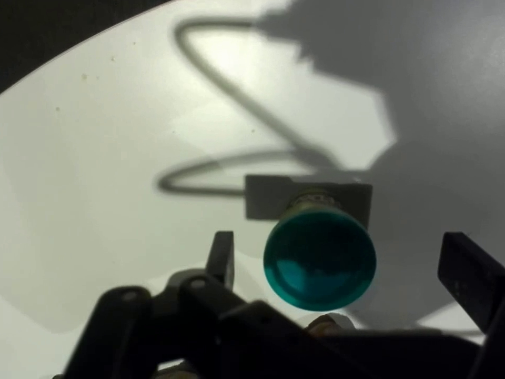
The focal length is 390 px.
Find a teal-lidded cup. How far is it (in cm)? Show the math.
Pixel: (319, 250)
Edge pixels: (279, 220), (358, 297)
Span in the image = √((358 − 279)² + (297 − 220)²) = 110 px
Actual span ≈ 5.2 cm
Depth = focal length × actual span ÷ span in the image = 390 × 5.2 ÷ 110 = 18.4 cm
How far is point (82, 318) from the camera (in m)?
0.267
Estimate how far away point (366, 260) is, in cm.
17.6
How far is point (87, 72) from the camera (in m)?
0.210
